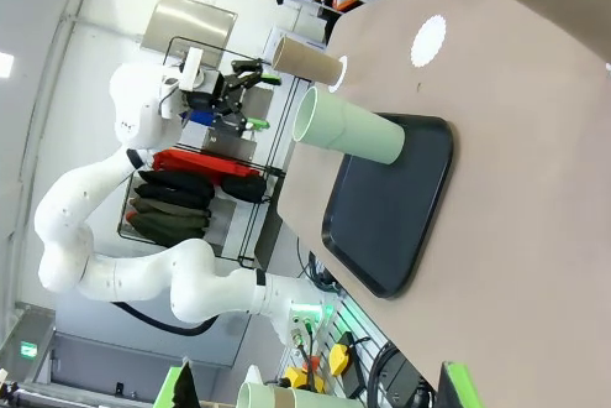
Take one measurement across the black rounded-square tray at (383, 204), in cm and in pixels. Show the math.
Real span ≈ 26.5 cm
Opposite edges: (357, 277), (413, 116)
Apparent span = √((413 − 357)² + (277 − 116)²) = 170 px
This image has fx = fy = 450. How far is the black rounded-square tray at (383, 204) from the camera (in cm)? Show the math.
Depth = focal length × real span ÷ apparent span = 450 × 26.5 ÷ 170 = 70.1 cm
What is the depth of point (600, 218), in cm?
32.4
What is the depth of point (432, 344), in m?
0.510
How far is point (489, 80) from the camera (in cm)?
49.9
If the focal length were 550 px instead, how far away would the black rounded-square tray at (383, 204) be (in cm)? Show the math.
Depth = focal length × real span ÷ apparent span = 550 × 26.5 ÷ 170 = 85.7 cm
